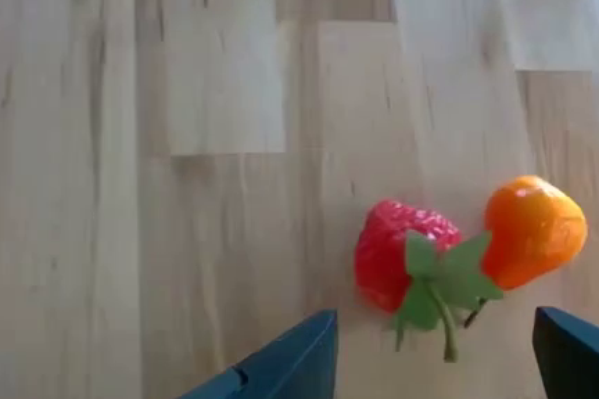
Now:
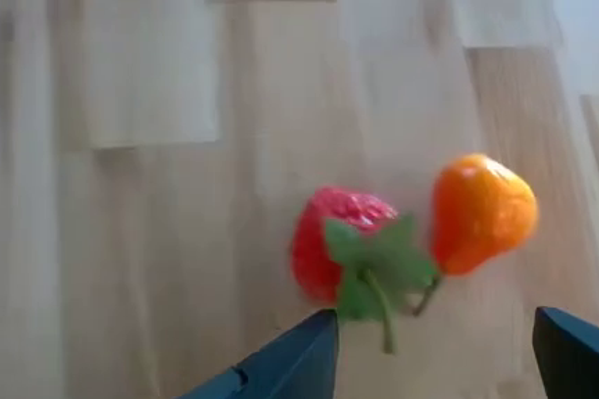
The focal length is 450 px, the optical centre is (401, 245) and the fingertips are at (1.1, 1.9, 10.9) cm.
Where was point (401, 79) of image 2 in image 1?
[456, 100]
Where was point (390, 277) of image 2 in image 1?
[451, 291]
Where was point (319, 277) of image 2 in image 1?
[386, 288]
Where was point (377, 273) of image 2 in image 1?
[439, 287]
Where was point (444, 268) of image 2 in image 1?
[497, 283]
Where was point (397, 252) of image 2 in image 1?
[460, 268]
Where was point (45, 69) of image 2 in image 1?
[130, 80]
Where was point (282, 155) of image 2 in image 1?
[344, 168]
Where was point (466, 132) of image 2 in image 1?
[516, 152]
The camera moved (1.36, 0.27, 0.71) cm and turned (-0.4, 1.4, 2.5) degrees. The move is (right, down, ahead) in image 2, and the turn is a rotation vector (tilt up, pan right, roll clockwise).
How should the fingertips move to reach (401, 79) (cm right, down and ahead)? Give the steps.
Match in image 1: (456, 100)
Lens distortion: small
Corrected for the turn = (456, 100) rotated by (0.4, -1.4, -2.5) degrees = (439, 95)
Shift in x = 439 − 401 = 38 px
Pixels from centre = 439 − 401 = 38 px
Depth = (focal length × move right − pixels from centre × move ahead) ÷ shift = (450 × 1.36 − 38 × 0.71) ÷ 38 = (612 − 26.98) ÷ 38 = 585.02 ÷ 38 = 15.4 cm
Right of the camera = (x − centre x) × depth ÷ focal length = (401 − 401) × 15.4 ÷ 450 = 0.0 cm
Down from the camera = (y − centre y) × depth ÷ focal length = (79 − 245) × 15.4 ÷ 450 = -5.7 cm
From the fingertips = (right, down, depth) − fingertips = (0.0, -5.7, 15.4) − (1.1, 1.9, 10.9) = (-1.1, -7.6, 4.5) cm
Between the fingers? no
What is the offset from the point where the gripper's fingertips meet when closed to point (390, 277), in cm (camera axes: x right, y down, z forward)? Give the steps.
Match in image 1: (451, 291)
Lens distortion: small
Corrected for the turn = (451, 291) rotated by (0.4, -1.4, -2.5) degrees = (442, 286)
Shift in x = 442 − 390 = 52 px
Pixels from centre = 442 − 401 = 41 px
Depth = (focal length × move right − pixels from centre × move ahead) ÷ shift = (450 × 1.36 − 41 × 0.71) ÷ 52 = (612 − 29.11) ÷ 52 = 582.89 ÷ 52 = 11.2 cm
Right of the camera = (x − centre x) × depth ÷ focal length = (390 − 401) × 11.2 ÷ 450 = -0.3 cm
Down from the camera = (y − centre y) × depth ÷ focal length = (277 − 245) × 11.2 ÷ 450 = 0.8 cm
From the fingertips = (right, down, depth) − fingertips = (-0.3, 0.8, 11.2) − (1.1, 1.9, 10.9) = (-1.4, -1.1, 0.3) cm
Between the fingers? maybe
